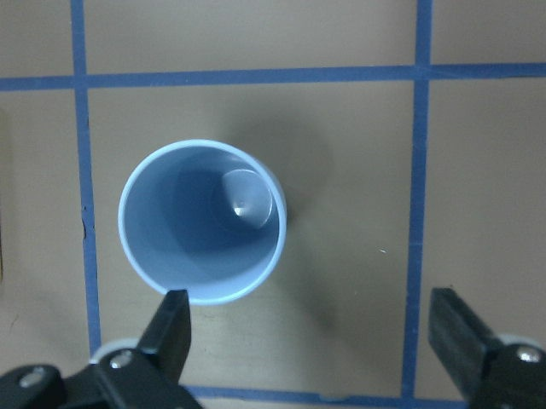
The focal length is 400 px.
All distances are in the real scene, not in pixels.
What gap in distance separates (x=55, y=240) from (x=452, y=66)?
304mm

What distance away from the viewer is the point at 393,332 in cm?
27.6

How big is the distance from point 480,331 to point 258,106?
0.20 m

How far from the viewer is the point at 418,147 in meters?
0.26

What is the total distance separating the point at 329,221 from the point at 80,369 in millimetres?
219

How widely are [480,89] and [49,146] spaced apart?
301 millimetres

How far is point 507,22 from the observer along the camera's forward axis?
9.85 inches

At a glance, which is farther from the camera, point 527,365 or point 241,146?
point 241,146

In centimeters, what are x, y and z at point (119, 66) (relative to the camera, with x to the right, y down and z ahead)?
(-10.9, -9.8, 27.7)

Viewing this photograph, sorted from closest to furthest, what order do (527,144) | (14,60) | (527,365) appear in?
(527,365), (527,144), (14,60)

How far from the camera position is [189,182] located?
256mm

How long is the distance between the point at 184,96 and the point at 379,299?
0.641ft

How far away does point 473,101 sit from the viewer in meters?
0.26

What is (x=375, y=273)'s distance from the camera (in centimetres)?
27.4

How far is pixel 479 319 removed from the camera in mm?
114

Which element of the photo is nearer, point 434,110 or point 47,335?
point 434,110

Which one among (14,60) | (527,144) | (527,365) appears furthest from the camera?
(14,60)

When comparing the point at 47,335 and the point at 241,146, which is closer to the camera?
the point at 241,146

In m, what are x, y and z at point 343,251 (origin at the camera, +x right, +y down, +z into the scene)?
(0.047, 0.032, 0.274)

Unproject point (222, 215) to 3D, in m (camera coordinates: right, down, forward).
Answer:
(-0.037, 0.006, 0.278)

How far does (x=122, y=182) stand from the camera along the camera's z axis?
0.935ft

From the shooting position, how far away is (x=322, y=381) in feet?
0.93
